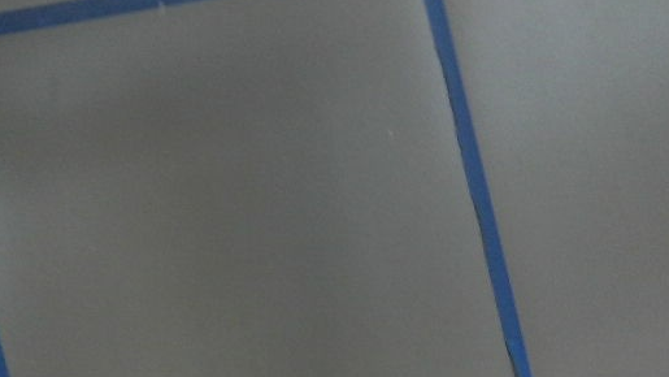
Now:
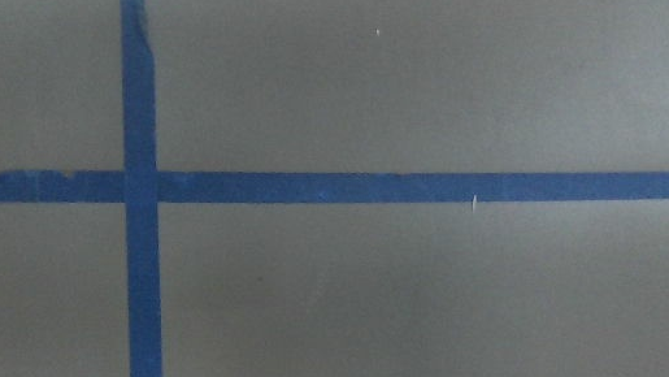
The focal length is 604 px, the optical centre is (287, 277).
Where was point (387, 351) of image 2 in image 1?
[132, 130]
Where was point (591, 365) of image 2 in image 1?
[297, 117]
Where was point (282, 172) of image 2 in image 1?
[22, 11]
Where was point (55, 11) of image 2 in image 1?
out of view
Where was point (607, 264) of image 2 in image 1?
[293, 39]
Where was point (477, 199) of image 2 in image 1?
[178, 7]
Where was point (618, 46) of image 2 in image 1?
out of view
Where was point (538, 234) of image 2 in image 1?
[232, 25]
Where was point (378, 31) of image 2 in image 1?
out of view
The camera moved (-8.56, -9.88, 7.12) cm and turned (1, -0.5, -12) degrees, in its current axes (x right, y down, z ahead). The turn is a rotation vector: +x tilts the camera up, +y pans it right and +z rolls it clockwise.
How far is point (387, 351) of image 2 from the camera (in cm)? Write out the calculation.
Match in image 1: (132, 130)
Lens distortion: small
With the camera's turn undone = (132, 130) rotated by (-1, 0.5, 12) degrees = (171, 113)
Shift in y = 113 − 351 = -238 px
Pixels from centre = 113 − 277 = -164 px
Depth = (focal length × move down − pixels from centre × move ahead) ÷ shift = (604 × (-9.88) − (-164) × 7.12) ÷ (-238) = (-5967.52 − (-1167.68)) ÷ (-238) = -4799.84 ÷ (-238) = 20.2 cm
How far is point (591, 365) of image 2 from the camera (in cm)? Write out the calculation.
Match in image 1: (297, 117)
Lens distortion: small
With the camera's turn undone = (297, 117) rotated by (-1, 0.5, 12) degrees = (334, 134)
Shift in x = 334 − 591 = -257 px
Pixels from centre = 334 − 287 = 47 px
Depth = (focal length × move right − pixels from centre × move ahead) ÷ shift = (604 × (-8.56) − 47 × 7.12) ÷ (-257) = (-5170.24 − 334.64) ÷ (-257) = -5504.88 ÷ (-257) = 21.4 cm
